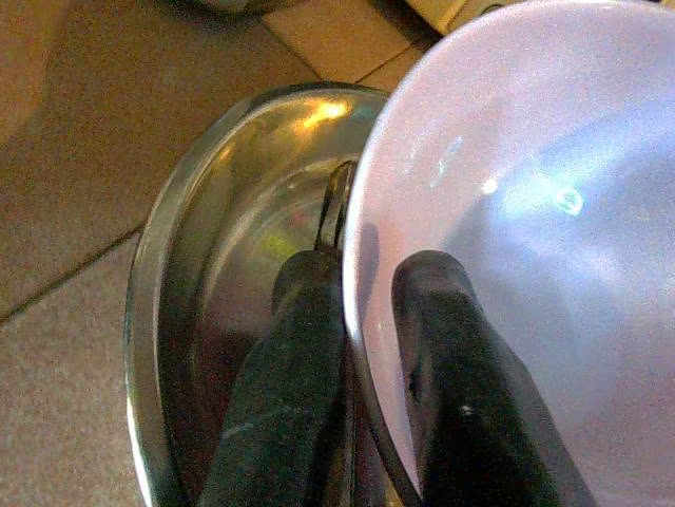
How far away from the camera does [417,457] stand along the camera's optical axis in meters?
0.068

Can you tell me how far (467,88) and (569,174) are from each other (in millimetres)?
53

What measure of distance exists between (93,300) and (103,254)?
1.3 cm

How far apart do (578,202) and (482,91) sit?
0.055m

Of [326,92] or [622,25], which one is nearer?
[622,25]

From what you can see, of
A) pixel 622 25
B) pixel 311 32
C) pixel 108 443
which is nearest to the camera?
pixel 108 443

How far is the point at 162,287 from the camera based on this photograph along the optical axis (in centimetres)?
10.7

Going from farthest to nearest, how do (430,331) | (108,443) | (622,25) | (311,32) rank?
(311,32)
(622,25)
(108,443)
(430,331)

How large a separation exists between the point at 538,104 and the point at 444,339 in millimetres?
92

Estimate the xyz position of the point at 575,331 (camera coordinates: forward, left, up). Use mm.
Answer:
(138, -76, -25)

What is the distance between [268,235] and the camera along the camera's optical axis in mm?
140

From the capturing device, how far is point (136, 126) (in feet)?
0.439

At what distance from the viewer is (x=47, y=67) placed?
0.129 metres

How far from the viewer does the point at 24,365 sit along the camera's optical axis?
93mm

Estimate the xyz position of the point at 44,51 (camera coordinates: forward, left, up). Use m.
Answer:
(0.131, 0.093, 0.063)

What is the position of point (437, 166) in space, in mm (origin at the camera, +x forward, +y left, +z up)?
(119, -26, 24)

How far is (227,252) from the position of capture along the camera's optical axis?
13.1 cm

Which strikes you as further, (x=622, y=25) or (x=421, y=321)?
(x=622, y=25)

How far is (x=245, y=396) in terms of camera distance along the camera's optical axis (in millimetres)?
60

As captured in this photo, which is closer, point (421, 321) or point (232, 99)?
point (421, 321)

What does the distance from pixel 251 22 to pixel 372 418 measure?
0.581ft

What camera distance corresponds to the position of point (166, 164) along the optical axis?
0.130 m

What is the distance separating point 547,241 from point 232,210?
0.343 ft
